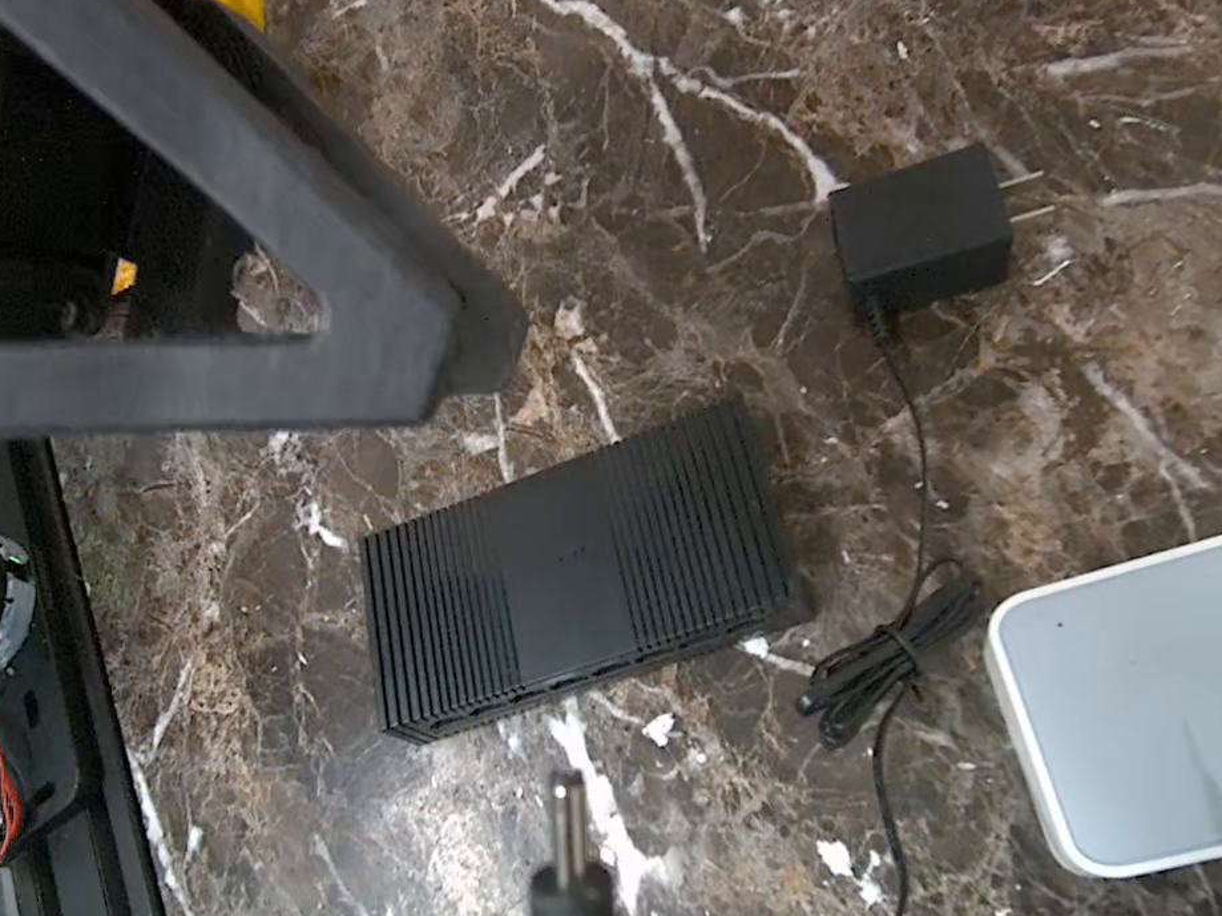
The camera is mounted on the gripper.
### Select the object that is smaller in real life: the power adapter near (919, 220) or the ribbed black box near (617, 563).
the power adapter

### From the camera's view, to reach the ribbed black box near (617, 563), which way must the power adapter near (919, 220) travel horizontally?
left

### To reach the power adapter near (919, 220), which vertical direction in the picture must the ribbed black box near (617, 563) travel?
up

